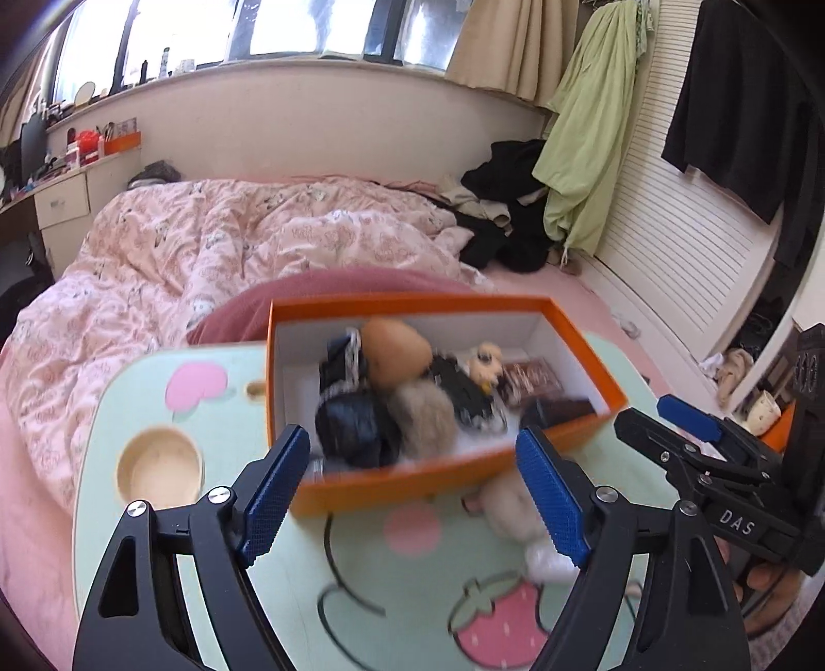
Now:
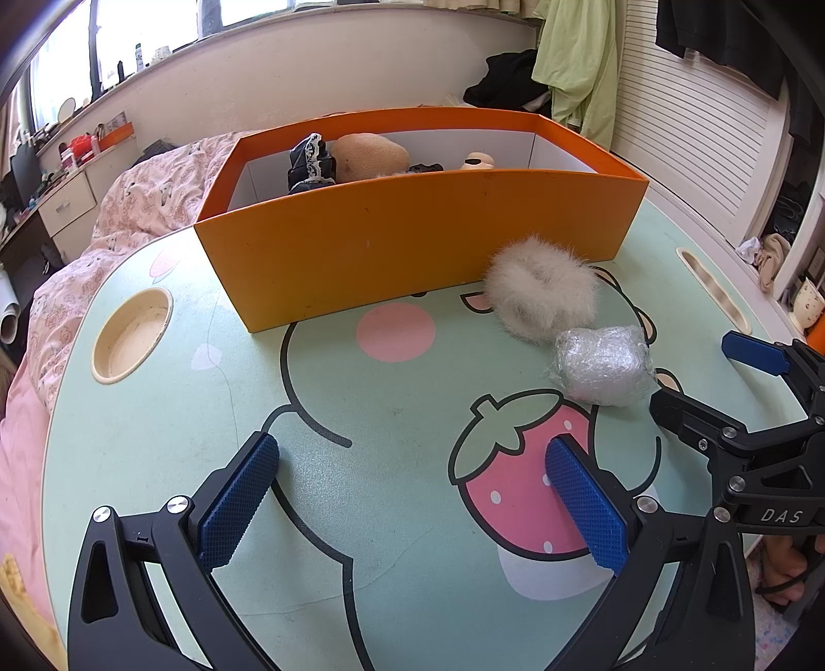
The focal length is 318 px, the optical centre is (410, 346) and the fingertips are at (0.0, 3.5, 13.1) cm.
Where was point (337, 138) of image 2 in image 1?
[368, 318]
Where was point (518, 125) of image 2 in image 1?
[526, 307]
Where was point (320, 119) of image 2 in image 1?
[356, 300]
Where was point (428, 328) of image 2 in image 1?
[436, 530]
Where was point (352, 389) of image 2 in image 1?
[383, 576]
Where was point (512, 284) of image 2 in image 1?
[502, 507]
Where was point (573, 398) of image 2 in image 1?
[530, 580]
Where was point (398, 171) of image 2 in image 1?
[421, 372]
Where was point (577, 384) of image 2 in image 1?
[535, 579]
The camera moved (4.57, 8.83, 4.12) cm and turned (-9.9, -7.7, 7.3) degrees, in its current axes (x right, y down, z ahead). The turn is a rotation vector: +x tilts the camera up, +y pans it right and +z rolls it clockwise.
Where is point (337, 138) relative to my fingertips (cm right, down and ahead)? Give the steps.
Match in image 1: (368, 318)
Lens distortion: too large to triangulate
Depth ~ 18.5 cm
Right of the camera ~ -5.1 cm
Down from the camera ~ -14.6 cm
Offset = (right, down, depth) - fingertips = (-5.1, -14.6, 18.5) - (0.0, 3.5, 13.1) = (-5.1, -18.1, 5.4) cm
If I closed now, would that point be between the fingertips? no
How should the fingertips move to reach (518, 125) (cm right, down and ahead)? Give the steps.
Match in image 1: (526, 307)
Lens distortion: too large to triangulate
Depth ~ 20.7 cm
Right of the camera ~ 9.0 cm
Down from the camera ~ -18.4 cm
Offset = (right, down, depth) - fingertips = (9.0, -18.4, 20.7) - (0.0, 3.5, 13.1) = (9.0, -21.9, 7.6) cm
If I closed now, would that point be between the fingertips? no
